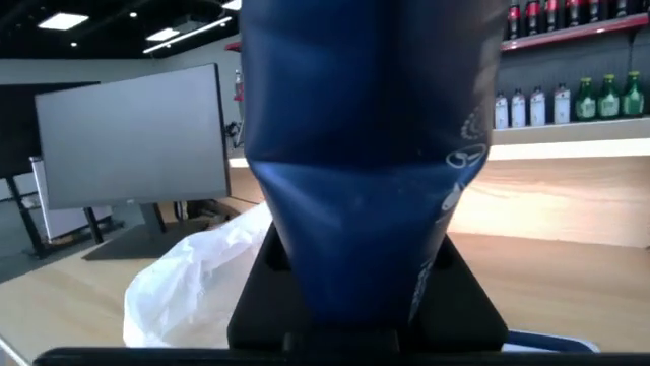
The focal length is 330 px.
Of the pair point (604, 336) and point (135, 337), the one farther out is point (604, 336).
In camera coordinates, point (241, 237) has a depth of 41.3 centimeters.
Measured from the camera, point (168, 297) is 35.2 centimeters away.
